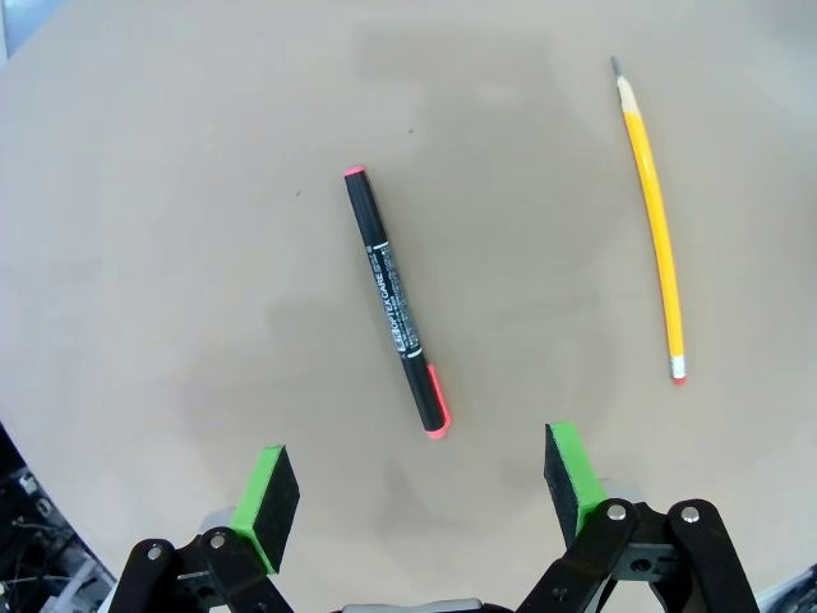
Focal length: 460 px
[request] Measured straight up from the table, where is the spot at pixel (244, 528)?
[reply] 0.127 metres.
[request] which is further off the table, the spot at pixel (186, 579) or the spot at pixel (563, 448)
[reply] The spot at pixel (186, 579).
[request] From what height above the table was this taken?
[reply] 0.199 metres.
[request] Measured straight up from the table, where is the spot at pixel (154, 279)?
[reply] 0.000 metres.
